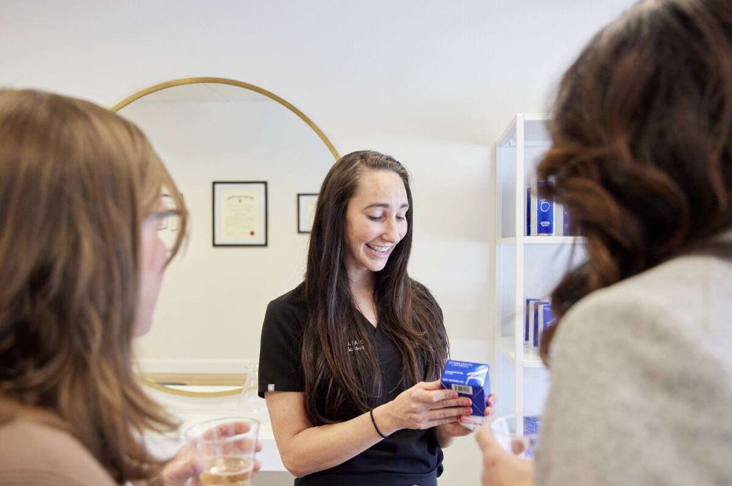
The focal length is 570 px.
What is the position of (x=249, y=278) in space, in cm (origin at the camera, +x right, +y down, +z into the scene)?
(-53, 16, 256)

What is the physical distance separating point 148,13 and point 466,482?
99.0 inches

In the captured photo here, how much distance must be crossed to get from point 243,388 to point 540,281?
4.49 ft

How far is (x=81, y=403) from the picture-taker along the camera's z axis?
628 millimetres

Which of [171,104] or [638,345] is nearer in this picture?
[638,345]

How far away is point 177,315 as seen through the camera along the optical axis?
2.59 meters

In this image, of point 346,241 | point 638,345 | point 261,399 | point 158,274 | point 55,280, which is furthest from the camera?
point 261,399

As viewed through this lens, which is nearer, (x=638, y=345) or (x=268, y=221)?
(x=638, y=345)

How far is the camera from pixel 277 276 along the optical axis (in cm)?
256

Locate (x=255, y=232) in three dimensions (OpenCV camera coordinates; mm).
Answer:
(-499, -47, 2553)

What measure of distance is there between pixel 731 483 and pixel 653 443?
0.24ft

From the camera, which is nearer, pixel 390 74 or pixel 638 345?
pixel 638 345

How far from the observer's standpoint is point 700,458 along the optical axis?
450 millimetres

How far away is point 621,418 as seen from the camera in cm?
45

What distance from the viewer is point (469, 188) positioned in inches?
98.3

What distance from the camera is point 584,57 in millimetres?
619

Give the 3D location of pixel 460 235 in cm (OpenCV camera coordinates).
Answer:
(42, -3, 250)

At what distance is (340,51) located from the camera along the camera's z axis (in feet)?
8.19

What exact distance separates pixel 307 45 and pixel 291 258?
0.95m

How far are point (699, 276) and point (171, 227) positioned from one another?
1.82m

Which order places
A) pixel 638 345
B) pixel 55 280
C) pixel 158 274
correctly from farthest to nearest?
pixel 158 274 → pixel 55 280 → pixel 638 345

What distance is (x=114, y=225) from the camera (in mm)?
666

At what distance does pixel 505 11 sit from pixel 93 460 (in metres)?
2.39
